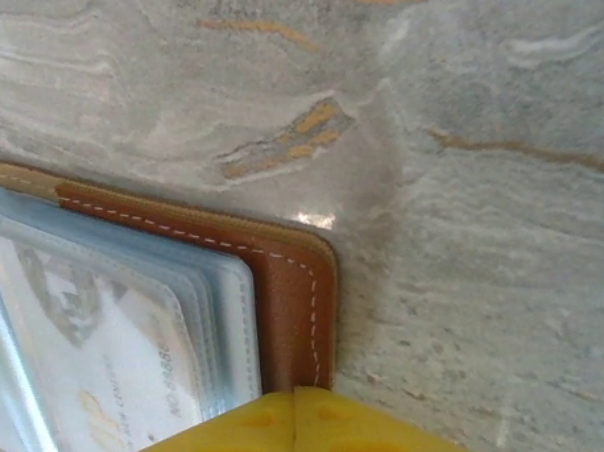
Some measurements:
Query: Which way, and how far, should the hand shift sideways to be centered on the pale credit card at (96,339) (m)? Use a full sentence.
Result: I need to move sideways to line up with the pale credit card at (96,339), and the move is 0.039 m to the left.
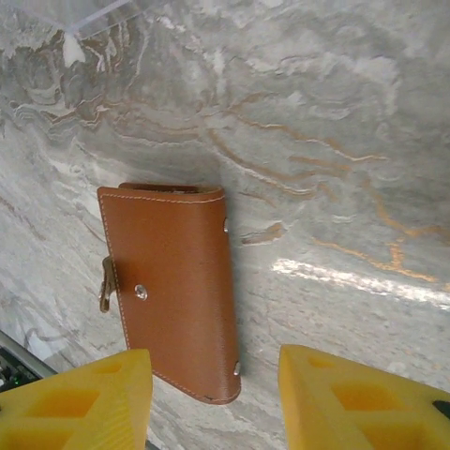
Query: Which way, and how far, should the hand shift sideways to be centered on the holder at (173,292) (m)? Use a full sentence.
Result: I need to move sideways to line up with the holder at (173,292), and the move is 0.018 m to the left.
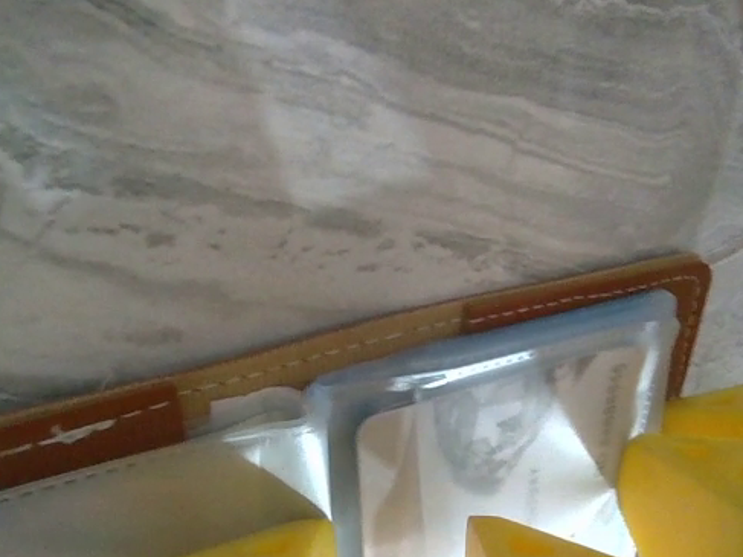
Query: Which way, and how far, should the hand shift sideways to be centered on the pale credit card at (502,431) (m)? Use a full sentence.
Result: I need to move sideways to line up with the pale credit card at (502,431), and the move is 0.017 m to the right.
